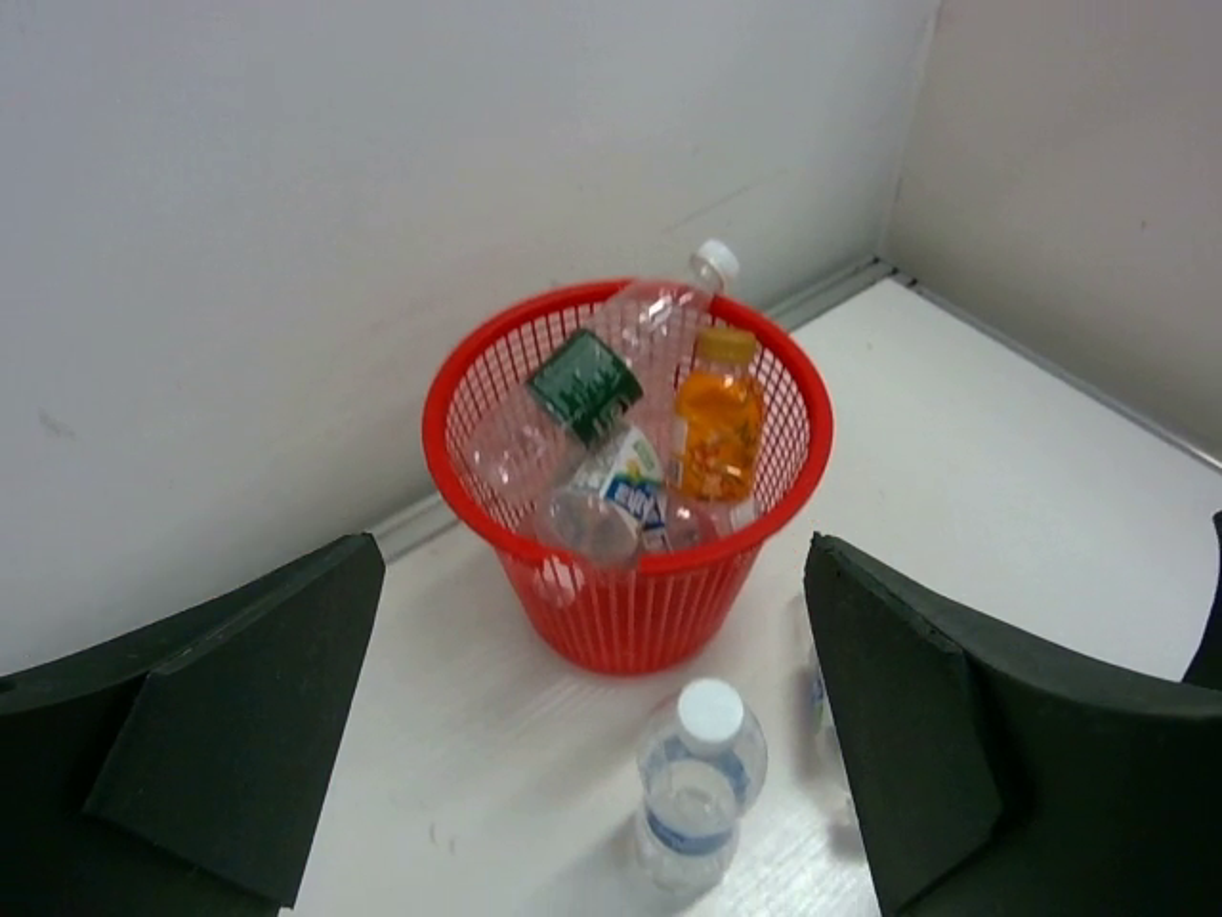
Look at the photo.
**What does the orange bottle measure across (millimetres)? Return JSON.**
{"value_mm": 59}

**Let me know the length of the orange bottle. Give it in millimetres. Return JSON.**
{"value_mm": 121}

